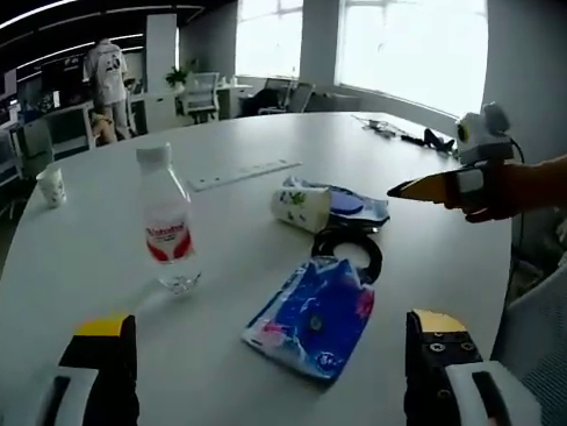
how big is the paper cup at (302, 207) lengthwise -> 4 inches.
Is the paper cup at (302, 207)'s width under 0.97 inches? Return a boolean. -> False
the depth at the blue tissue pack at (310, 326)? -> 9 inches.
